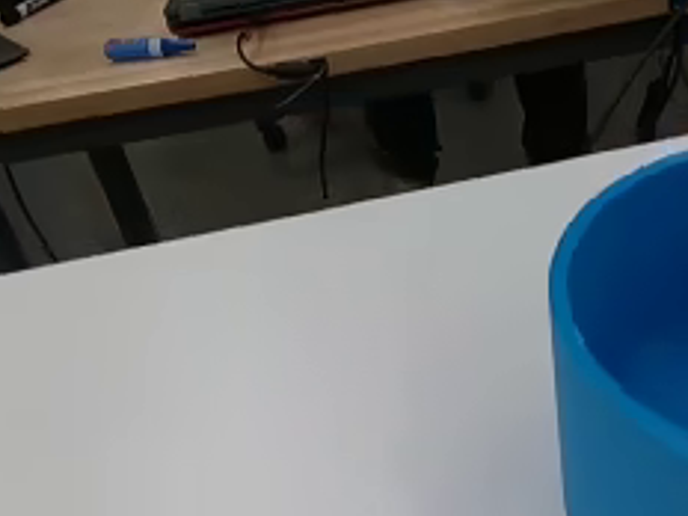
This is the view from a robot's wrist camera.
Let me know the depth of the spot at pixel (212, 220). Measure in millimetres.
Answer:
2203 mm
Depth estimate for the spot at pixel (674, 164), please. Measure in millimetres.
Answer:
338 mm
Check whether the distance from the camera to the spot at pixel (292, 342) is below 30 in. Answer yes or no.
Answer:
Yes
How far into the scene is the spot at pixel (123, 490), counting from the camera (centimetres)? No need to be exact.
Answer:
40 cm
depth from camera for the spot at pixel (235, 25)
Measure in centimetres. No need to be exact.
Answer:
109 cm
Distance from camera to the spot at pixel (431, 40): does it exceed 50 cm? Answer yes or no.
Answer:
Yes
